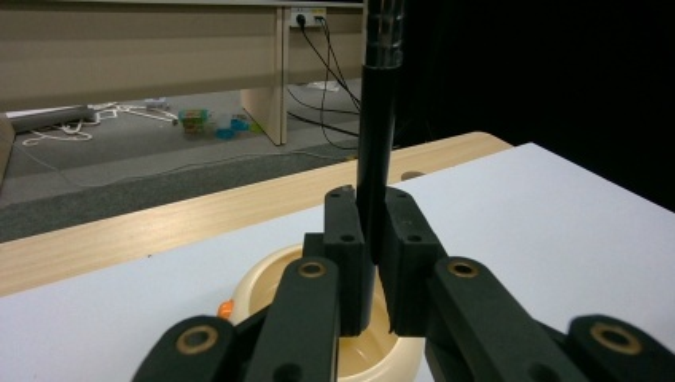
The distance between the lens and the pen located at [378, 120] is 0.085 meters.
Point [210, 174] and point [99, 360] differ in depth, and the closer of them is point [99, 360].
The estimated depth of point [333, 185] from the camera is 0.474 meters.
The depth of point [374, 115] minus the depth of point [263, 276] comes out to -0.106 meters.
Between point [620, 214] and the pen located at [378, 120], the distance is 0.511 meters.
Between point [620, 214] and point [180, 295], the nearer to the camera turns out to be point [180, 295].
